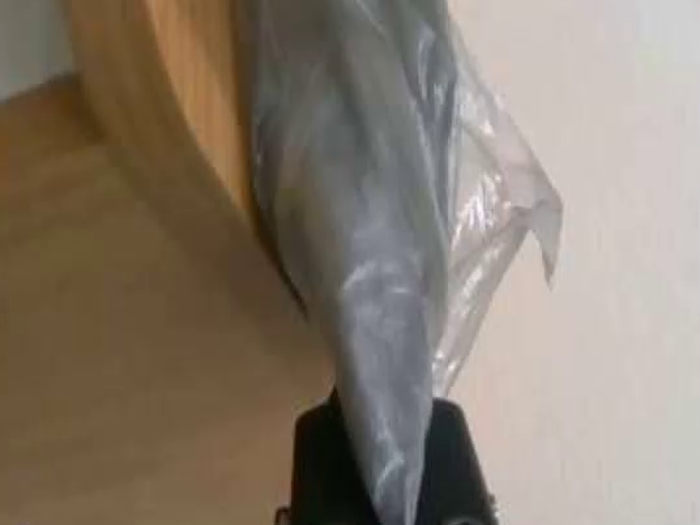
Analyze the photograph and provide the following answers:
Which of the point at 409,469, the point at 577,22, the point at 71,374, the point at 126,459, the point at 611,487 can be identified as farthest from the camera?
the point at 577,22

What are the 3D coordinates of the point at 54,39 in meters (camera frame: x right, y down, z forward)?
(-0.046, -0.026, 0.099)

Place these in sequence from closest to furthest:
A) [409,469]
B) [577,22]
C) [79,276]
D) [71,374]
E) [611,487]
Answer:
[409,469] < [79,276] < [71,374] < [611,487] < [577,22]

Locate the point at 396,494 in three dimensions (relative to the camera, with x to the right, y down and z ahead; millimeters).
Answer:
(7, 28, 99)

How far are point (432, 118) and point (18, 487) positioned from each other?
190 millimetres

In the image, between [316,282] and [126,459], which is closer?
[316,282]

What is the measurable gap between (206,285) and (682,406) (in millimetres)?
331

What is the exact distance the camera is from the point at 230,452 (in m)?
0.209

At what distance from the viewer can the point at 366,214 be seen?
11.1 cm

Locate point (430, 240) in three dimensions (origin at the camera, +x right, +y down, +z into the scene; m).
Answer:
(0.014, -0.003, 0.115)

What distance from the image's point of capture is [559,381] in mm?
392

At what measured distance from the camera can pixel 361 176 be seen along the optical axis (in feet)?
0.367

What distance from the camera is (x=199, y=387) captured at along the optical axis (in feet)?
0.560

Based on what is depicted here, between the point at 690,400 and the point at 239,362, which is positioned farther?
the point at 690,400

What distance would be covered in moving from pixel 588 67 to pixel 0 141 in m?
0.430

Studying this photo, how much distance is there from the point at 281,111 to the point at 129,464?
5.34 inches

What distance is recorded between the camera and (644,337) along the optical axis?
38.9cm

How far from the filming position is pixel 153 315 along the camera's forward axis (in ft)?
0.462

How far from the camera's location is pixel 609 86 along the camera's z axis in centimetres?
45.0

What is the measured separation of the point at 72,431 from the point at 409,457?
0.128 metres

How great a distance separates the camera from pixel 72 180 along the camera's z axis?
10.5 cm

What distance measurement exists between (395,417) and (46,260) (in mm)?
71

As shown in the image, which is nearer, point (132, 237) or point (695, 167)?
point (132, 237)
